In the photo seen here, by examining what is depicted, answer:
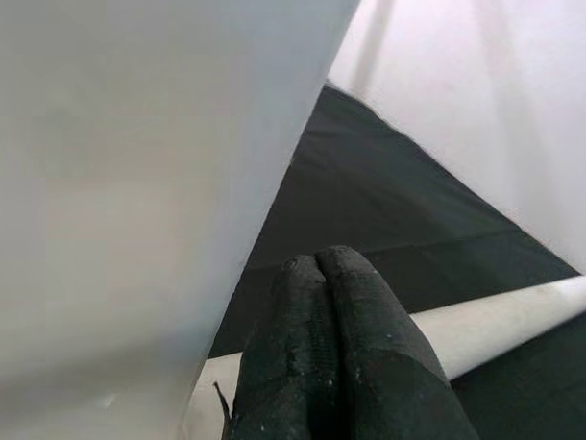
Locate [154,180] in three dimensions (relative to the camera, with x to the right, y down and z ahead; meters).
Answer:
(-0.024, -0.007, 0.068)

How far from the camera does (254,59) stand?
0.062 metres

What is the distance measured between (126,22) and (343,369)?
0.202ft

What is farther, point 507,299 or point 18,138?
point 507,299

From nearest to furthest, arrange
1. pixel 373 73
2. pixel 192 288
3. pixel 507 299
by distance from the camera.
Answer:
1. pixel 192 288
2. pixel 507 299
3. pixel 373 73

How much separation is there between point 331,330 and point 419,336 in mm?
15

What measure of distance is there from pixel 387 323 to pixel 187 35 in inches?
2.15

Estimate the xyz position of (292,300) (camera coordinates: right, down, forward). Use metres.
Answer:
(0.000, 0.015, 0.071)

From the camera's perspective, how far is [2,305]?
7.3cm

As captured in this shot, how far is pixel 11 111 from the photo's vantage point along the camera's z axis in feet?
0.190

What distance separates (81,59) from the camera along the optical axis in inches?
2.23

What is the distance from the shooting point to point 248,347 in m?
0.069

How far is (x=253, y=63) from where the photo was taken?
0.063 m

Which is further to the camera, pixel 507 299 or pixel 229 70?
pixel 507 299

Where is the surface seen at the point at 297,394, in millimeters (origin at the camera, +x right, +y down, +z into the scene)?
(1, 26, 57)

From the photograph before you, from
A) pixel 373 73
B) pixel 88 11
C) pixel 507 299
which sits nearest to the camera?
pixel 88 11

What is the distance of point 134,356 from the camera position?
0.268ft

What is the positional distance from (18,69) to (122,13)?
0.017 meters

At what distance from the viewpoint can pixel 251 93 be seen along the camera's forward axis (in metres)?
0.065

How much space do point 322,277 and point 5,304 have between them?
0.061m

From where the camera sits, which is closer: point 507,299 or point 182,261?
point 182,261

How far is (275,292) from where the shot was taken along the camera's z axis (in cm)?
8.0

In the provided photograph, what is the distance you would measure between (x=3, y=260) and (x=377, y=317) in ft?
0.217
